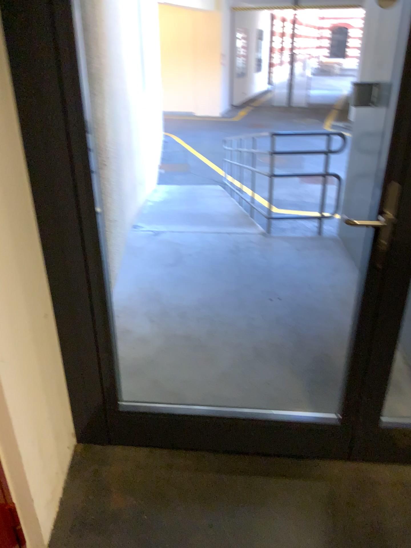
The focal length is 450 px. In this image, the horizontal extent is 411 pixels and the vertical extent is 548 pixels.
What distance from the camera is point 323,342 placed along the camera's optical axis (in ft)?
8.44

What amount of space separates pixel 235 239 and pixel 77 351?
229 cm

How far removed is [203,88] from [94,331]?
1896 mm

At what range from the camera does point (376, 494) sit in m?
1.71

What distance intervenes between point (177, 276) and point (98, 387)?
1.57 metres

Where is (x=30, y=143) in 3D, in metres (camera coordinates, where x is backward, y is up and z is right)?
(-1.40, 0.38, -0.54)

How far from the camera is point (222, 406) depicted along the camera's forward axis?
205 cm

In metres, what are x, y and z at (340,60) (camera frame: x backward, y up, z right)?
(-3.33, 1.52, 0.99)

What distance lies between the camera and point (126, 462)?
1.85 metres

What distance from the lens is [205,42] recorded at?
116 inches

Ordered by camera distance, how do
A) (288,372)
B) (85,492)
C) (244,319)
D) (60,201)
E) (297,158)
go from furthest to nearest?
(297,158), (244,319), (288,372), (85,492), (60,201)

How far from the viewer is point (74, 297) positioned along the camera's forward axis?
1.63m

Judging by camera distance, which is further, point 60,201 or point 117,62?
point 117,62

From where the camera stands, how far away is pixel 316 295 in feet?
9.94

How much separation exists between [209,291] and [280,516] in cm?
167

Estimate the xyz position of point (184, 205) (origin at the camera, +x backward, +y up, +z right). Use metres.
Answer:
(-3.83, 0.53, -0.17)

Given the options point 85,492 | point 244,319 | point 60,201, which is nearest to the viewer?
point 60,201

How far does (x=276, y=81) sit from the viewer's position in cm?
344

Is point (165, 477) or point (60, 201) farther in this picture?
point (165, 477)

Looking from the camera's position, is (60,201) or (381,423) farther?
(381,423)

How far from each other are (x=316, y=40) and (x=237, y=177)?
1154 millimetres

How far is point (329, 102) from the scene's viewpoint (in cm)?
348

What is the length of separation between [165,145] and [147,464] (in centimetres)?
254
